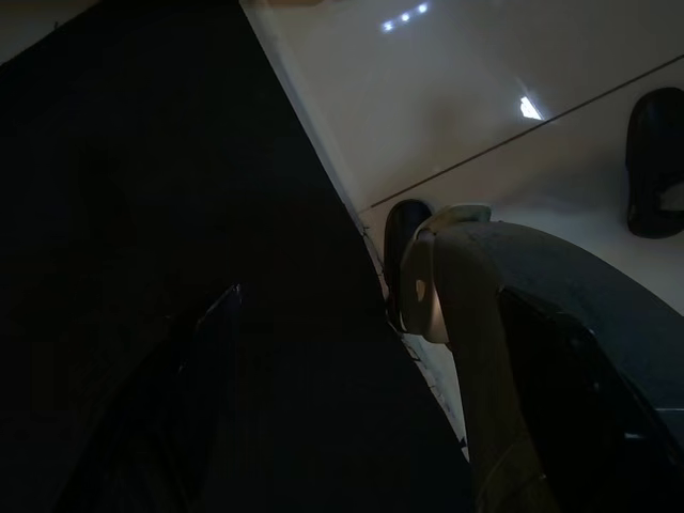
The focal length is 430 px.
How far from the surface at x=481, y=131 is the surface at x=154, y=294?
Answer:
50.5 cm
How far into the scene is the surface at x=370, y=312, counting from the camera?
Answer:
59.0 cm
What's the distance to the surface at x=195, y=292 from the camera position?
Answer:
60.4 cm
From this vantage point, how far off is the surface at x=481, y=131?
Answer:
56.8 cm
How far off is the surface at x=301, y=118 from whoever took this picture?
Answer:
56.8 cm
